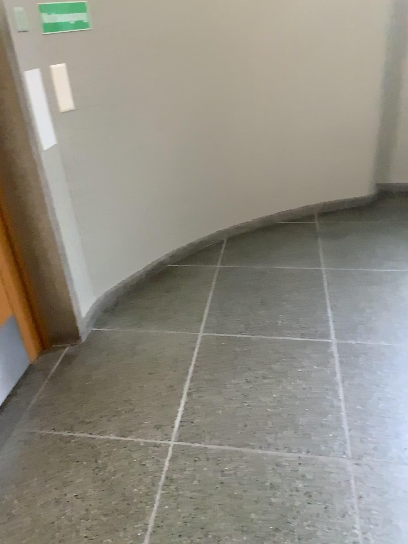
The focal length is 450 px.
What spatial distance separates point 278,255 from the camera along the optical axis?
3.07m

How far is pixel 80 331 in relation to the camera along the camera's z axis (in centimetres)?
239

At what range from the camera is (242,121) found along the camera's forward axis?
3072mm

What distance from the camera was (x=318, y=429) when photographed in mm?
1783

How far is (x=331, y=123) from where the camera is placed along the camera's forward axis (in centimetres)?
336

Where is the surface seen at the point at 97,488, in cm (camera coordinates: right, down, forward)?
(-38, 80, 162)

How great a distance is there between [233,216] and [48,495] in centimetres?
227

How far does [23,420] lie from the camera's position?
193cm

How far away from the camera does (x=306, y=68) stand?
3.10 metres

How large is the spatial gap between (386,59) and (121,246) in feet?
8.22

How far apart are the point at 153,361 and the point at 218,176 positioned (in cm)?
149

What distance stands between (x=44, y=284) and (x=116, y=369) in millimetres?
544

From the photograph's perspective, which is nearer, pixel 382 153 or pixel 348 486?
pixel 348 486

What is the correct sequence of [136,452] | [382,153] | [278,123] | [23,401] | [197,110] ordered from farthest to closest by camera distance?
[382,153] > [278,123] > [197,110] > [23,401] > [136,452]

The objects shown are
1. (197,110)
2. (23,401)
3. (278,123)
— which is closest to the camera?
(23,401)

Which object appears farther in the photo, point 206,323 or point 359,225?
point 359,225

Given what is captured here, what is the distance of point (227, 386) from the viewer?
6.64 ft

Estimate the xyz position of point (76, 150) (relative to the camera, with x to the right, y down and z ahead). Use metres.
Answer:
(-0.64, -0.58, 2.28)

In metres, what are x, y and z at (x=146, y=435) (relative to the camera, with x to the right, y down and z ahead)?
(-0.23, 0.68, 1.81)

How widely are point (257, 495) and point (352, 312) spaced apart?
1220 millimetres

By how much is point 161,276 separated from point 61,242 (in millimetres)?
892

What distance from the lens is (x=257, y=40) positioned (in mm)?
2881

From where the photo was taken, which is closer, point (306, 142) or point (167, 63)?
point (167, 63)
